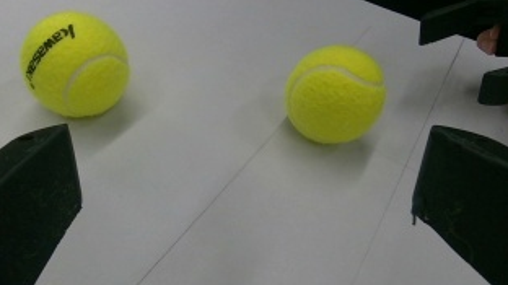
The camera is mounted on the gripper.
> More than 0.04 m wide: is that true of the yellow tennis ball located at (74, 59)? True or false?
True.
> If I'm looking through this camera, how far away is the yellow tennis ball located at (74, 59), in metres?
I'd estimate 0.202 m.
